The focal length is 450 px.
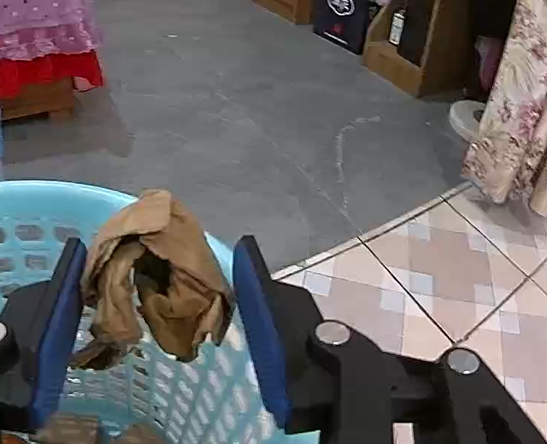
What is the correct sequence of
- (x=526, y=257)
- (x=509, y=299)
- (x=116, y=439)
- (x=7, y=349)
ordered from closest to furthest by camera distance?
1. (x=7, y=349)
2. (x=116, y=439)
3. (x=509, y=299)
4. (x=526, y=257)

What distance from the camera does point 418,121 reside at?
1.363 meters

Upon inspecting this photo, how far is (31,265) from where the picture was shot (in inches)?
9.68

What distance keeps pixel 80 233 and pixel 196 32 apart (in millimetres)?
1673

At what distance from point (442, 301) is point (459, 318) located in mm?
51

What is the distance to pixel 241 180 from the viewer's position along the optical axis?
1052 mm

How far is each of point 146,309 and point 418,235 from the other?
951 millimetres

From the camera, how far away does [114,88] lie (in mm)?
1292

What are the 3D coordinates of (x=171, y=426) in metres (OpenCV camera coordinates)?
(-0.068, 0.161, 0.321)

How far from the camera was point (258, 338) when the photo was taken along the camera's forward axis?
93 millimetres

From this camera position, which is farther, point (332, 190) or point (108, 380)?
point (332, 190)

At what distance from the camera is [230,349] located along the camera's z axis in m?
0.216

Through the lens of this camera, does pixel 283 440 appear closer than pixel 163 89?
Yes

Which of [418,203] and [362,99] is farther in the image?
[362,99]

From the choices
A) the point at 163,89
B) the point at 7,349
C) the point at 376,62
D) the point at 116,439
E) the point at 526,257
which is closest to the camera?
the point at 7,349

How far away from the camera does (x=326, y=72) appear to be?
5.084 ft

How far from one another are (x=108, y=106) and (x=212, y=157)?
0.379 meters

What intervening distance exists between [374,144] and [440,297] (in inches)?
20.47

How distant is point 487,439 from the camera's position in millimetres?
67

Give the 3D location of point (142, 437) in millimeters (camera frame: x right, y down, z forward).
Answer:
(-90, 174, 320)

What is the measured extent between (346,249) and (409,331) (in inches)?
8.76

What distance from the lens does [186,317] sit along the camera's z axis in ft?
0.376

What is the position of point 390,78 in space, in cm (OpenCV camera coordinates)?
(44.2, -49.1, 154.6)
